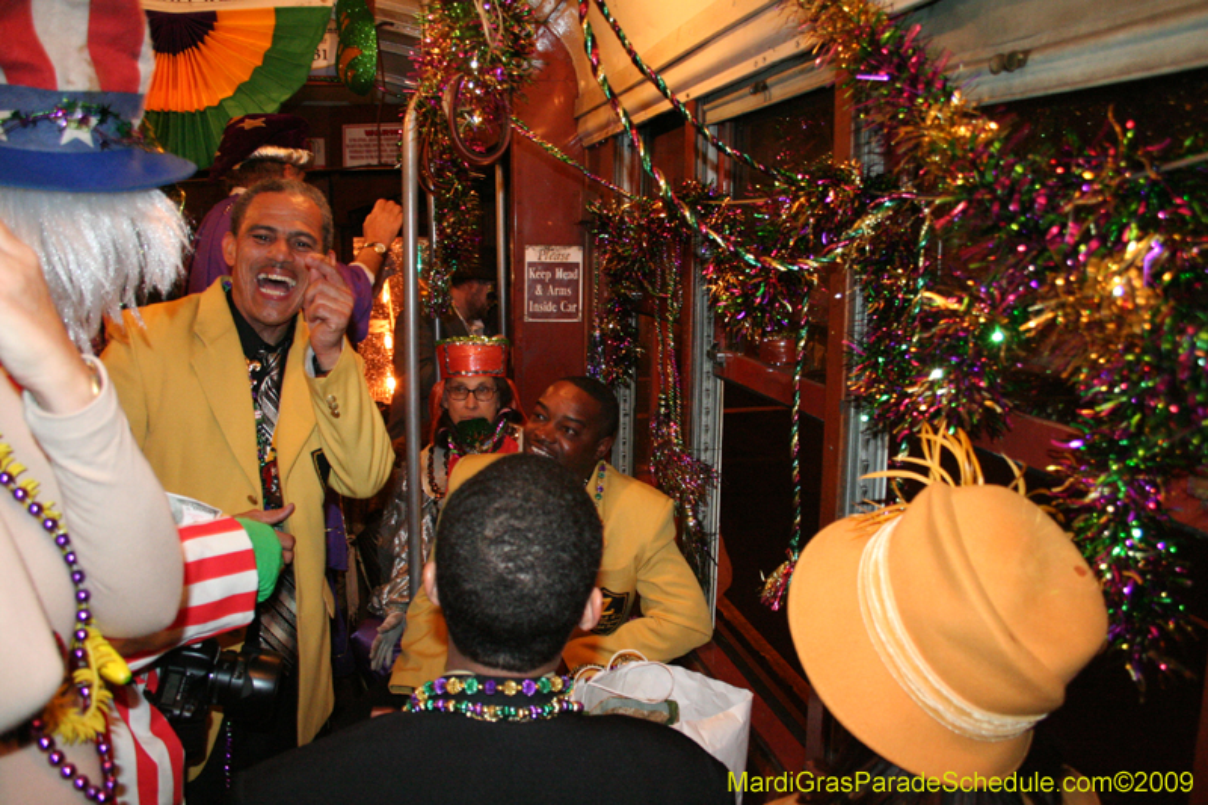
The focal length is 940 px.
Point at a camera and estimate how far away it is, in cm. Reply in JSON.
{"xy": [215, 689], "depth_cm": 103.6}
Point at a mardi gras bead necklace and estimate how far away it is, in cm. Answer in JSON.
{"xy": [493, 689], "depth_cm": 80.7}
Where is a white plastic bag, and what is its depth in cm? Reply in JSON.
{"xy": [692, 698], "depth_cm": 123.8}
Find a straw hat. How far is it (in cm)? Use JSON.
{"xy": [946, 626], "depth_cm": 79.1}
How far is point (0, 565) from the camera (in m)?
0.593
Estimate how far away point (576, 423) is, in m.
1.744
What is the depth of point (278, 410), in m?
1.440
